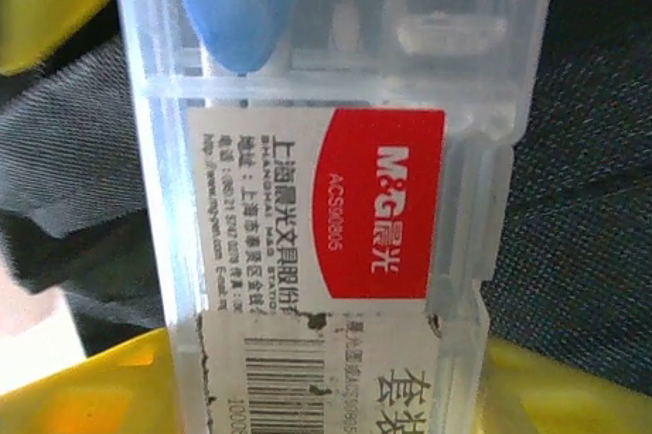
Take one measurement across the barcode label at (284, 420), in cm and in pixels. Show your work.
Physical size ≈ 1.0 cm
Edges: (249, 420), (324, 420)
Size in pixels = 324 - 249 = 75 px
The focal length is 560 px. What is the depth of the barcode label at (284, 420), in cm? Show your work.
Depth = focal length * physical size / size in pixels = 560 * 1.0 / 75 = 7.5 cm
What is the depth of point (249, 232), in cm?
6.6
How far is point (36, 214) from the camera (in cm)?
14.3
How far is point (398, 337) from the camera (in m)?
0.07
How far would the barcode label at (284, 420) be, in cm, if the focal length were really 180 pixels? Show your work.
Depth = focal length * physical size / size in pixels = 180 * 1.0 / 75 = 2.4 cm
